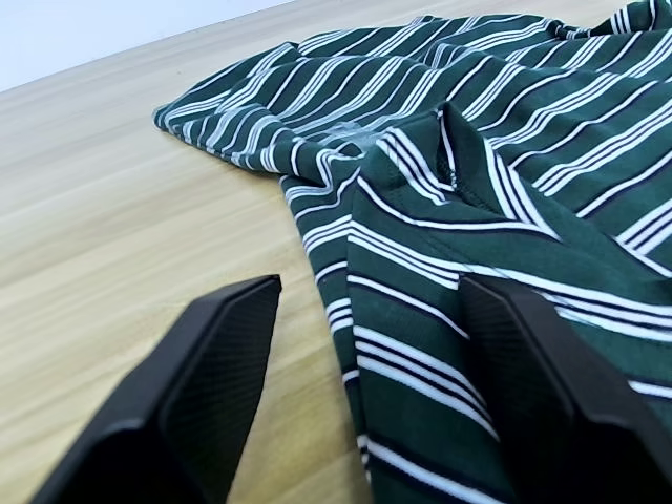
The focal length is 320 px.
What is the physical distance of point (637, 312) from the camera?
0.089m

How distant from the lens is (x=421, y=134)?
0.139 meters

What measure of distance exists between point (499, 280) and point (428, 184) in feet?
0.202

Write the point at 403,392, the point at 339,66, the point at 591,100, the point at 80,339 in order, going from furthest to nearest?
the point at 339,66, the point at 591,100, the point at 80,339, the point at 403,392

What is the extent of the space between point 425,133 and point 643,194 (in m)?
0.086

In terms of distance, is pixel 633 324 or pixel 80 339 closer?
pixel 633 324

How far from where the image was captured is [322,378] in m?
0.093

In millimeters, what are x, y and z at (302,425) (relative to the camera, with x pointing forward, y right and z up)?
(88, -11, -42)

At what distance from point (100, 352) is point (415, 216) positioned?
0.123 meters

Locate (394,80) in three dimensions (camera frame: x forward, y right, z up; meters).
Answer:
(0.206, 0.033, 0.125)

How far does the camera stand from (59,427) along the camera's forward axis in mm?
97

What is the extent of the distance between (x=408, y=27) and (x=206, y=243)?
0.278 m

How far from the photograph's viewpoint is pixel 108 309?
4.97 inches

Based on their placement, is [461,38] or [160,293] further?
[461,38]

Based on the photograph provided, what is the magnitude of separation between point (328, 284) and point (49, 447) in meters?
0.096

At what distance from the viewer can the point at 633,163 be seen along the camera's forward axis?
0.129 metres

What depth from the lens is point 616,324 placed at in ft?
0.290

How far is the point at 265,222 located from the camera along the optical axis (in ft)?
0.495

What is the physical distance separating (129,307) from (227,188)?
3.13 inches

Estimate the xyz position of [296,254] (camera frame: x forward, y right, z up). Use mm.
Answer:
(127, -19, 8)

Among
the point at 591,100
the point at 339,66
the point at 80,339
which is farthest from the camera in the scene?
the point at 339,66

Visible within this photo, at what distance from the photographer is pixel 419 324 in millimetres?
91

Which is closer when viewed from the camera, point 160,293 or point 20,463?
point 20,463
